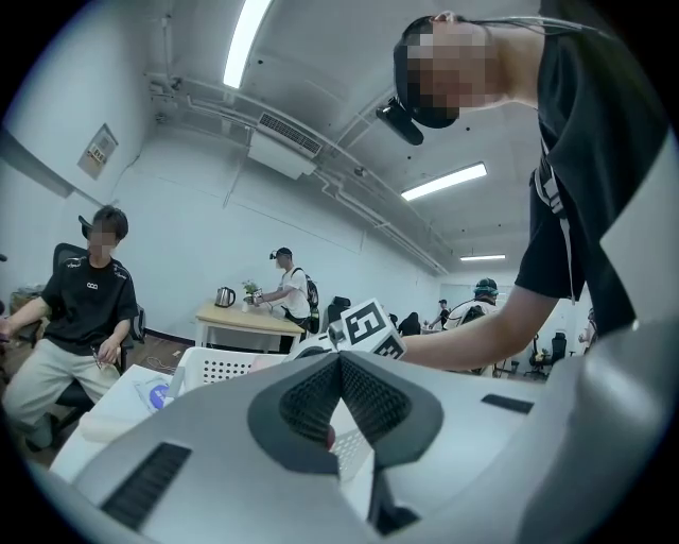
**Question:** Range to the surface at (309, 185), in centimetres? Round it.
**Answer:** 280 centimetres, roughly.

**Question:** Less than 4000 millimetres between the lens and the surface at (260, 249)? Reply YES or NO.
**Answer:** YES.

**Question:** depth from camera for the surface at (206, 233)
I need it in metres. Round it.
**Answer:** Roughly 1.88 metres from the viewpoint.

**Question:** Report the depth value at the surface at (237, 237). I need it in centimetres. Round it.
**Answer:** Around 214 centimetres.

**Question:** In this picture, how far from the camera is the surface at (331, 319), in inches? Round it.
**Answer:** Roughly 112 inches from the viewpoint.

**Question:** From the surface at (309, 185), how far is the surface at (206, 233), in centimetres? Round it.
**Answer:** Straight line: 195 centimetres.

